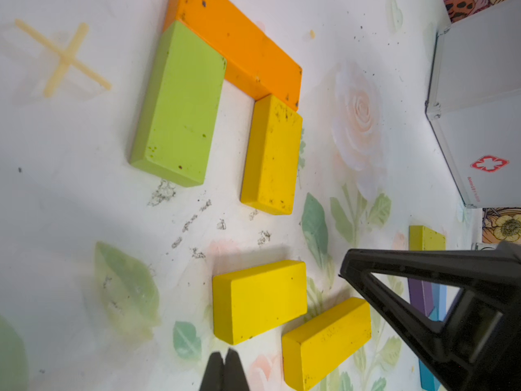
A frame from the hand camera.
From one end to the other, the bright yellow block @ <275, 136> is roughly 6.1 cm.
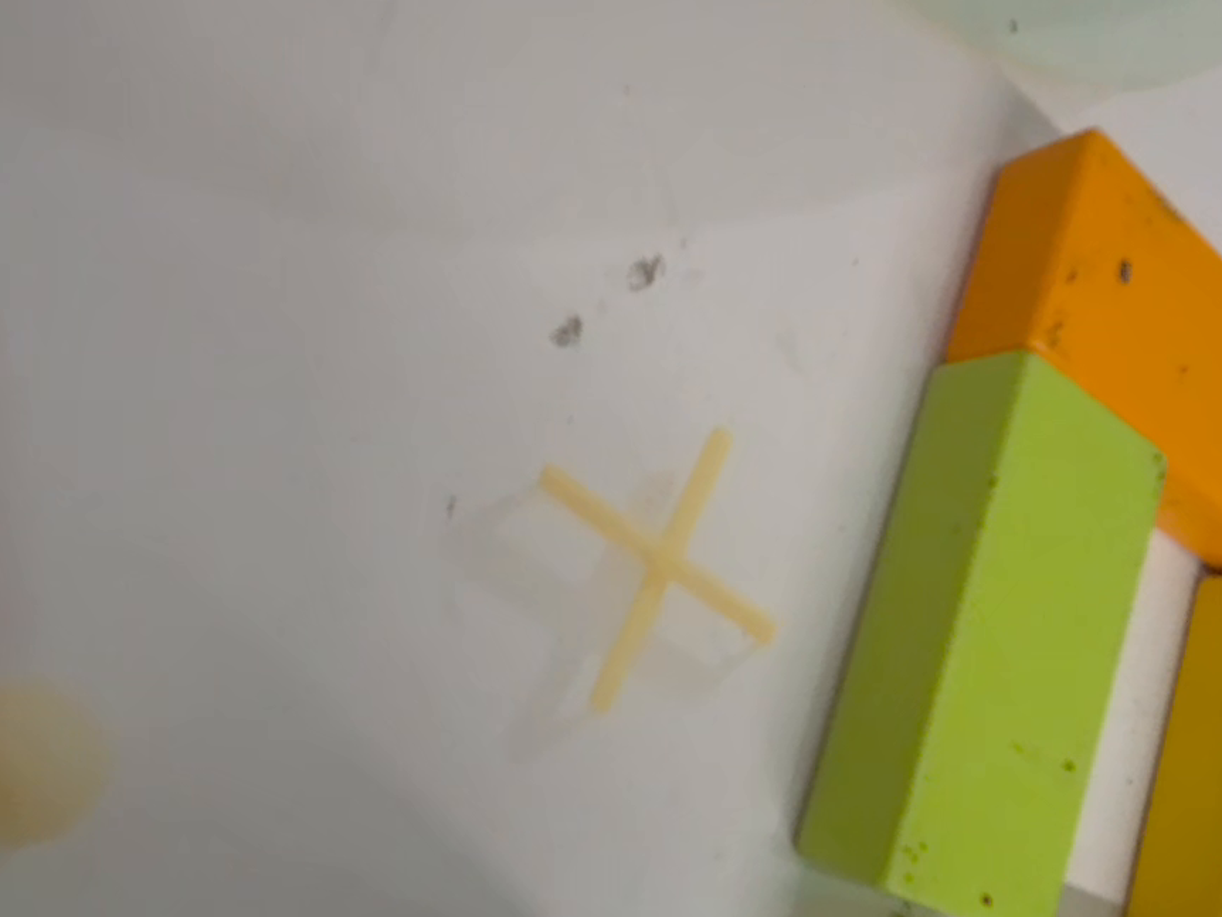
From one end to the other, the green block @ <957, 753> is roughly 6.0 cm.
